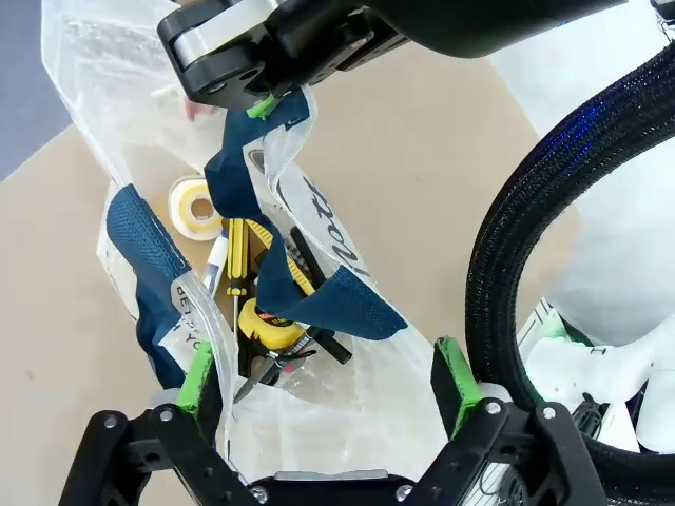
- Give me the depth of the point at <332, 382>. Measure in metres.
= 0.423
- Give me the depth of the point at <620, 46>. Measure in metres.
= 0.535
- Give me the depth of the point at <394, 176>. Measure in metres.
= 0.487
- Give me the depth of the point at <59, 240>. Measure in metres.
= 0.332
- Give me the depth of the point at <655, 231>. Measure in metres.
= 0.911
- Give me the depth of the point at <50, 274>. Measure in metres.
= 0.325
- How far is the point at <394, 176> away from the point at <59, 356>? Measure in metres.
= 0.457
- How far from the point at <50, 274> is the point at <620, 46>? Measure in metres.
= 1.014
